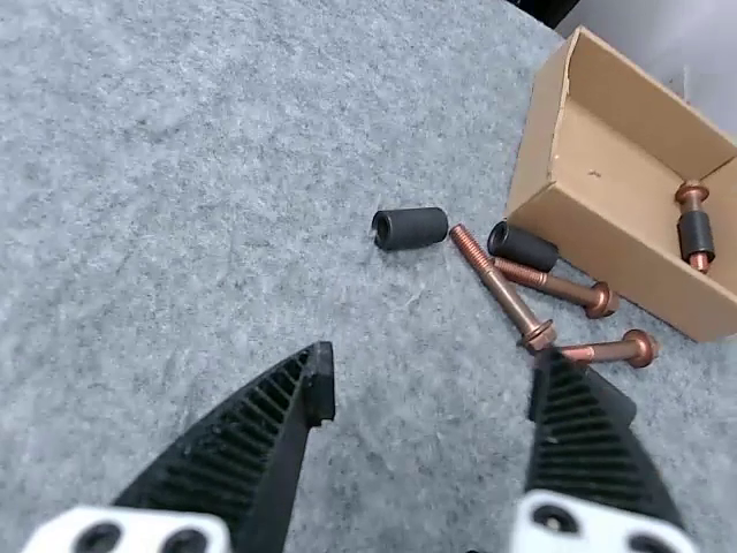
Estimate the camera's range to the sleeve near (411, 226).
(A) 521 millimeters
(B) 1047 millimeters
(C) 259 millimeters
C

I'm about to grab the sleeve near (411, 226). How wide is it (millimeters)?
20 millimeters.

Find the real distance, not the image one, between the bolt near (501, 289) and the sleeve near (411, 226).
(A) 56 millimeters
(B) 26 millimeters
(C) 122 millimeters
A

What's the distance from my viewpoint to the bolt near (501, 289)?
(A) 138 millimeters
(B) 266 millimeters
B

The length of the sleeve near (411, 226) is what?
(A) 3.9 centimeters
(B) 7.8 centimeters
A

